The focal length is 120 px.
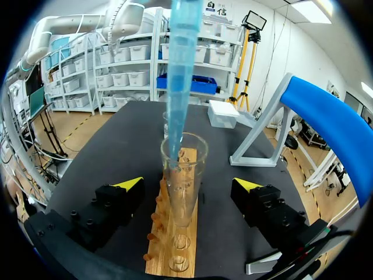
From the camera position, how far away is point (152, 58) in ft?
4.649

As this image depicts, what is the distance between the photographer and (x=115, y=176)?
0.250 metres

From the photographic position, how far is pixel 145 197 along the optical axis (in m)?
0.223

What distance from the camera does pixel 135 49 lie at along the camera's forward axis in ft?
4.384

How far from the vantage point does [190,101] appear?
2.021m

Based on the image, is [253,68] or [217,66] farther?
[253,68]

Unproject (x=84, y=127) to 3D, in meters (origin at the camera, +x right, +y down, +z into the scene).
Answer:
(-1.850, -0.160, 1.596)

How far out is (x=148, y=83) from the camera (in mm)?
1830

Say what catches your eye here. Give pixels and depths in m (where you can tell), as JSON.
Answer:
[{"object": "clear test tube", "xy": [184, 187]}, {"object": "white box", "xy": [224, 114], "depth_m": 0.440}]

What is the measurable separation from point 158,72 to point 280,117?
8.765 ft

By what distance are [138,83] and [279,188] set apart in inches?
78.51

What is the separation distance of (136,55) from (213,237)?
2.033 meters

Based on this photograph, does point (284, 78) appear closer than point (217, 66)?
Yes

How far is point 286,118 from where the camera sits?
0.232 m

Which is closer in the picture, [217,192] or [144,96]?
[217,192]

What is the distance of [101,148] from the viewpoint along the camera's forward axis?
1.028 ft

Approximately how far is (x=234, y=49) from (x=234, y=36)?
441 millimetres

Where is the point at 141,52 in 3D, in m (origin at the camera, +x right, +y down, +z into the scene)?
(-0.691, -1.218, 1.378)
